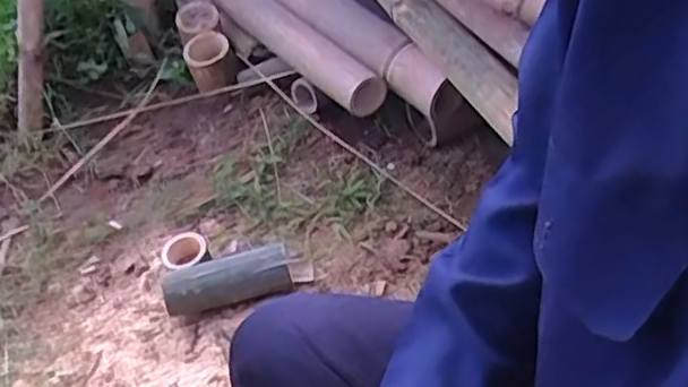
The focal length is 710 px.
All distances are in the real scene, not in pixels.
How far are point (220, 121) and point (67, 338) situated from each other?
0.436m

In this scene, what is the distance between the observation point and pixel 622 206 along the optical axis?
291 mm

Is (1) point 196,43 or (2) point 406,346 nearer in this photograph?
(2) point 406,346

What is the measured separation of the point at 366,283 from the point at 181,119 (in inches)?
18.78

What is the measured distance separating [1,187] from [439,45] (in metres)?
0.744

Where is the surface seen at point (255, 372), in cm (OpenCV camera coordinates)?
(-7.4, 14.9, 58.6)

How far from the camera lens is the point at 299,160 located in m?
1.115

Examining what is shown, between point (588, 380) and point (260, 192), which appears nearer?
point (588, 380)

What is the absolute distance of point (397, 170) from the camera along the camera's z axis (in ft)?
3.536

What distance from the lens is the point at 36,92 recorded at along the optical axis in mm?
1166

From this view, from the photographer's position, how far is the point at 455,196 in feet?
3.419

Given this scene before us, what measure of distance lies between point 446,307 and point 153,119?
0.906 meters

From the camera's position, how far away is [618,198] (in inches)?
11.51

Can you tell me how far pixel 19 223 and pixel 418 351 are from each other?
87.8 cm

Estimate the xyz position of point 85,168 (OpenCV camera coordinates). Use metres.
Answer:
(-0.424, -0.042, 1.156)

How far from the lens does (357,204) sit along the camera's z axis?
1037mm

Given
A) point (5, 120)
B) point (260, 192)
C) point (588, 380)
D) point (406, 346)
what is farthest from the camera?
point (5, 120)

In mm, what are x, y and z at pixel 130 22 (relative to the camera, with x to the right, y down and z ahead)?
(-371, -298, 1228)

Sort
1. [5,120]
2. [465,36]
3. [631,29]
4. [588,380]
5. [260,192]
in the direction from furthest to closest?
[5,120], [260,192], [465,36], [588,380], [631,29]

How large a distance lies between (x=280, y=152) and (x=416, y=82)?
0.832ft

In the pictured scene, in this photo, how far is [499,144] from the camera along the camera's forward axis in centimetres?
108.9

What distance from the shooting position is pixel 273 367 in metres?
0.580

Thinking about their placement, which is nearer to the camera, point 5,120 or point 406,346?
point 406,346
